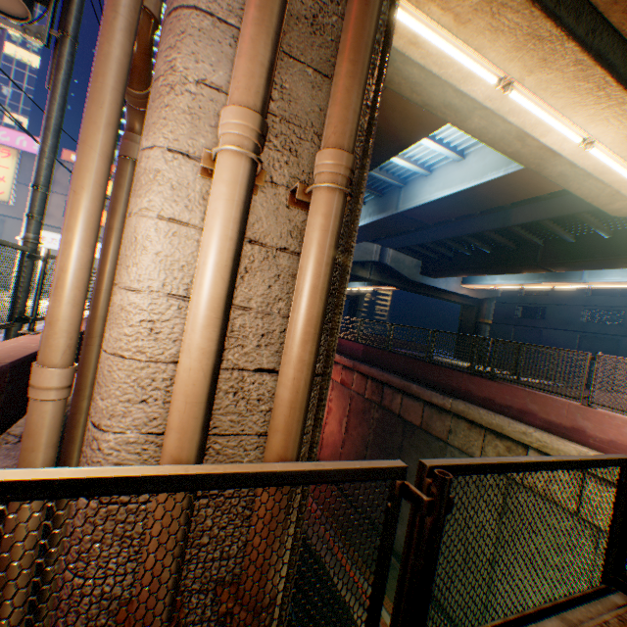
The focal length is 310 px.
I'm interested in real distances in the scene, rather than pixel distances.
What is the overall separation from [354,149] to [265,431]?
5.93 feet

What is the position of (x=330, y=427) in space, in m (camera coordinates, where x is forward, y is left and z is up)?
(16.92, -0.93, -6.16)

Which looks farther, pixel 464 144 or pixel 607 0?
pixel 464 144

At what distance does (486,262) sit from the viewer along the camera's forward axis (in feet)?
76.6

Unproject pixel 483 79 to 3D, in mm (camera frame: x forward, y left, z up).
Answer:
(5168, -2802, 3852)

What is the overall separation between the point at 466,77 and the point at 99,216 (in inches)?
237

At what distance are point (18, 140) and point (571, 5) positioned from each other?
3764cm

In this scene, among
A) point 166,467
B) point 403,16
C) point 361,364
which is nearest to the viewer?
point 166,467

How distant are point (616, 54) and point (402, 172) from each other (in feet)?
33.3

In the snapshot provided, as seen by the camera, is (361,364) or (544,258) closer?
(361,364)

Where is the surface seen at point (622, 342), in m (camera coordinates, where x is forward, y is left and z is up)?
(31.77, -31.32, -2.93)

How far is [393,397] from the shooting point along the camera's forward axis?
12.8 metres

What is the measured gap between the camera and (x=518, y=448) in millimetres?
8148

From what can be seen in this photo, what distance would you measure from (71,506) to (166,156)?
3.28 metres

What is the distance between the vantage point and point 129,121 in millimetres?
2893

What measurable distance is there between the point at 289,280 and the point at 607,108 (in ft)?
22.5

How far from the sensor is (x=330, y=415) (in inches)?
675

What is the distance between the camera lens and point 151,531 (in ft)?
4.05

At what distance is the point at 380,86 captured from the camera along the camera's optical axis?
313 cm

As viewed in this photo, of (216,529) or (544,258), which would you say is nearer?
(216,529)

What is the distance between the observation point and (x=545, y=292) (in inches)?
1572

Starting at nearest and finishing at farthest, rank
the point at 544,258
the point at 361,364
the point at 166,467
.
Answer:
the point at 166,467, the point at 361,364, the point at 544,258

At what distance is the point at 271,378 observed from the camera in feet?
6.70
